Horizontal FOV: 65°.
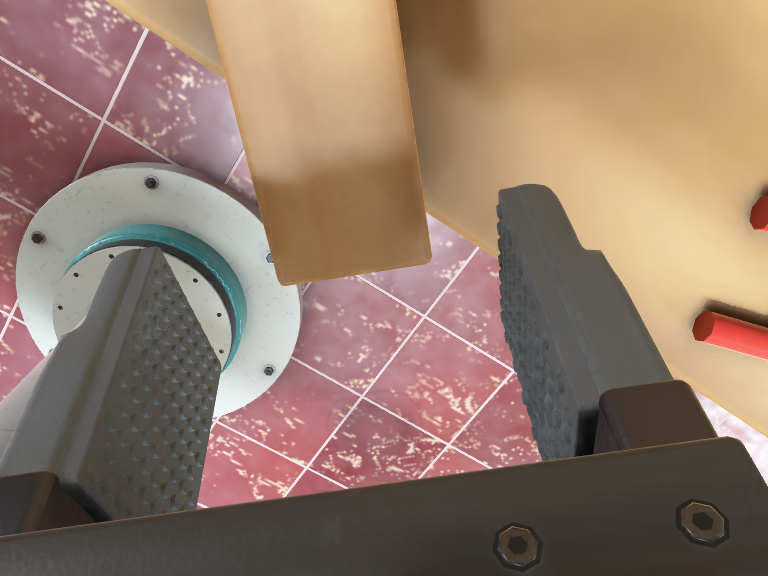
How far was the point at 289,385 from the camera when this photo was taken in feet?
4.25

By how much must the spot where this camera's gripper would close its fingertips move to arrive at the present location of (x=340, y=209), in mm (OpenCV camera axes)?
(-2, -19, 15)

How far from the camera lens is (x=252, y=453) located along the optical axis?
1.37 metres

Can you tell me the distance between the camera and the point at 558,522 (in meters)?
0.06

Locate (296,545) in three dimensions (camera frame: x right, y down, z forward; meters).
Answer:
(-0.009, 0.027, 0.063)

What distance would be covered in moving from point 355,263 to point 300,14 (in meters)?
0.06

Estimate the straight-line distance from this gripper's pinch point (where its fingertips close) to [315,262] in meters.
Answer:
0.02

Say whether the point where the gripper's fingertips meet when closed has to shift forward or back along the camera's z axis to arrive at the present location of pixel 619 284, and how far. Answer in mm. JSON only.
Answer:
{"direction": "back", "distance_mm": 39}

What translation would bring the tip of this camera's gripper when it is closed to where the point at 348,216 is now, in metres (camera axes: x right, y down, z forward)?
(0.000, -0.017, 0.016)

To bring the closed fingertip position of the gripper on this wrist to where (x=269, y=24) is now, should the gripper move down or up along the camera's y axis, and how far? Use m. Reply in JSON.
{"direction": "up", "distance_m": 0.056}

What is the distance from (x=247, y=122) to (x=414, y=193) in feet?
0.14

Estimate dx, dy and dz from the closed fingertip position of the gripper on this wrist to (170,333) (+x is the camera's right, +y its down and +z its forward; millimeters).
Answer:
(-33, 9, -14)

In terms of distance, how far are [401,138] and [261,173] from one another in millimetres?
34

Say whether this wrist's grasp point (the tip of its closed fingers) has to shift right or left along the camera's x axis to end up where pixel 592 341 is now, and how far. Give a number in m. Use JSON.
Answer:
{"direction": "right", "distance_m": 0.037}

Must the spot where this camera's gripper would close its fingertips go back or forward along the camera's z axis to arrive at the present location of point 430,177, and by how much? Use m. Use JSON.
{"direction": "forward", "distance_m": 0.073}

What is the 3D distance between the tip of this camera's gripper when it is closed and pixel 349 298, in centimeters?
108.3

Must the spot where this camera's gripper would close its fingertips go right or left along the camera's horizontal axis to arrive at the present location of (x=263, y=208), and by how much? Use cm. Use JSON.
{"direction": "left", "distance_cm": 2.1}

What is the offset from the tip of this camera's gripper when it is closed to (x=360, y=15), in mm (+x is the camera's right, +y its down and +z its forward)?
(3, -58, -2)

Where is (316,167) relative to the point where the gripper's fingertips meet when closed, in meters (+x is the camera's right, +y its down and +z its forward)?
(-0.007, -0.028, 0.011)

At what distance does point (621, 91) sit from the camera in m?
0.19
